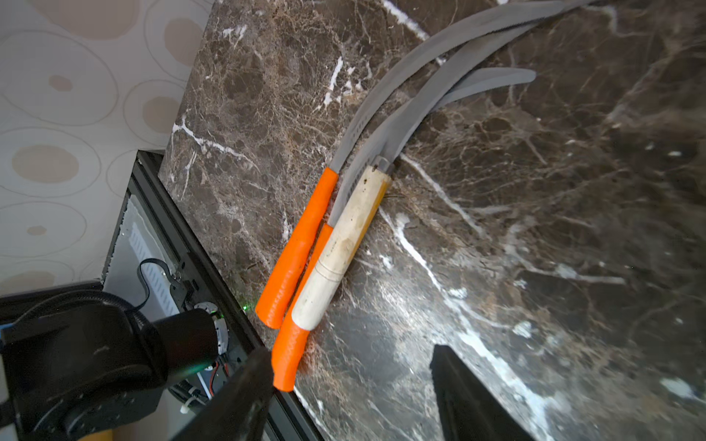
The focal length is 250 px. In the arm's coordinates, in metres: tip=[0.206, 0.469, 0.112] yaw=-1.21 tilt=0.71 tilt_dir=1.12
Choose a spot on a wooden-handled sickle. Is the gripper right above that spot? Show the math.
Wooden-handled sickle: at (343, 247)
Where the gripper would land: (422, 298)
Gap right in the picture ≈ -0.049 m
Gap up in the picture ≈ 0.034 m
Picture right, in the arm's axes = (cos(yaw), sin(yaw)) = (cos(-1.21), sin(-1.21)) = (0.353, -0.936)
Picture up, in the arm's axes = (-sin(yaw), cos(yaw)) = (0.936, 0.353)
Move = gap right × picture right + gap up × picture up = -0.049 × (0.353, -0.936) + 0.034 × (0.936, 0.353) = (0.015, 0.058) m
Goal = tip + move = (0.206, 0.469) + (0.015, 0.058) = (0.221, 0.527) m
Length of the move = √(0.015² + 0.058²) = 0.060 m
Lined up (within 0.02 m)? 0.060 ≥ 0.02, so no
